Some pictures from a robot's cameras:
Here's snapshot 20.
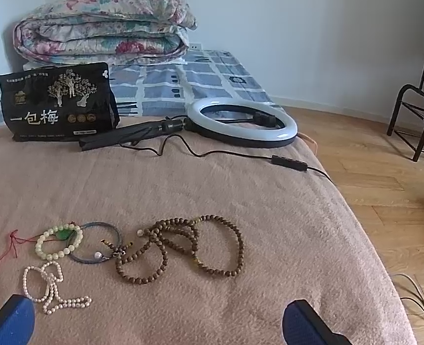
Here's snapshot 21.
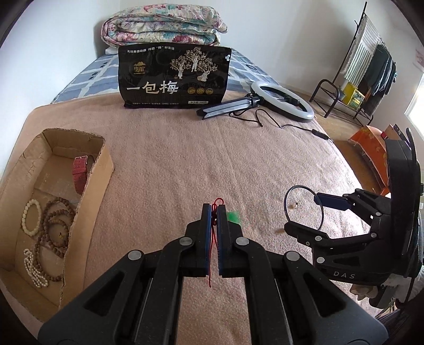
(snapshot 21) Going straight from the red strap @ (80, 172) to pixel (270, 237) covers 267 mm.
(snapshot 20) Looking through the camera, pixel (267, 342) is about 262 mm away.
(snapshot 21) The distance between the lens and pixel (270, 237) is 212 mm.
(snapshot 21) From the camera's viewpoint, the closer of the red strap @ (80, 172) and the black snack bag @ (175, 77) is the red strap.
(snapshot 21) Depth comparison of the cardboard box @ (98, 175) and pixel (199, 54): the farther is pixel (199, 54).
